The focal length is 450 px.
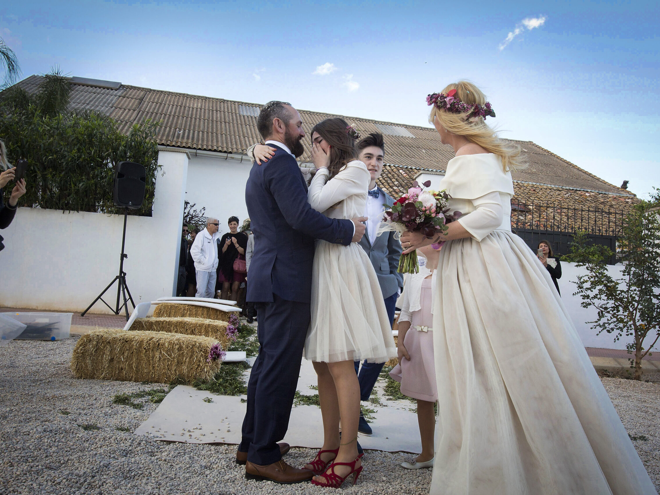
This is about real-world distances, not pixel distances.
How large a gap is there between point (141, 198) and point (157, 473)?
22.0ft

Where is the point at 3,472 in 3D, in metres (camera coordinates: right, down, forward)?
(-1.51, 1.04, 2.11)

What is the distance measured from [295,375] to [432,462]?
3.38ft

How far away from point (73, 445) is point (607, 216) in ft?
33.5

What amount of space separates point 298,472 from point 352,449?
1.00 ft

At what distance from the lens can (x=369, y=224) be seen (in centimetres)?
342

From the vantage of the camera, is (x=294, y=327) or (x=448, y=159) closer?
(x=294, y=327)

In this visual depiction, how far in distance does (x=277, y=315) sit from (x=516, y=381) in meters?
1.20

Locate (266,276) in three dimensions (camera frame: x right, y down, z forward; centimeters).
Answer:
(-34, 15, 240)

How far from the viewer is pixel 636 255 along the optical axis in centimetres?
644

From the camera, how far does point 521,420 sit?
1.82 metres

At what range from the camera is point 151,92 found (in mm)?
20187

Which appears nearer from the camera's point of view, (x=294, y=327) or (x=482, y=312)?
(x=482, y=312)

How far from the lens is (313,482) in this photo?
2.30 metres

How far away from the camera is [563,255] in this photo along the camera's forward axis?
859 centimetres

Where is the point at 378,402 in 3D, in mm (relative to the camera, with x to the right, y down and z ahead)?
(437, 1384, 4025)

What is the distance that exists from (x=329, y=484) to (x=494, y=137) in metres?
1.92

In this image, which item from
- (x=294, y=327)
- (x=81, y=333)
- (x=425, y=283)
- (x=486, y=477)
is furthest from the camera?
(x=81, y=333)

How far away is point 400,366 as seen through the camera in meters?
2.95

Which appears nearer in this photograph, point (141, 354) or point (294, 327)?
point (294, 327)

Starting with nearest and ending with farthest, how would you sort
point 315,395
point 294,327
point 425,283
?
point 294,327, point 425,283, point 315,395

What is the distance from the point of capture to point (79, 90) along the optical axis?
60.2 feet

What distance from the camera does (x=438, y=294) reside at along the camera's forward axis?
7.23ft
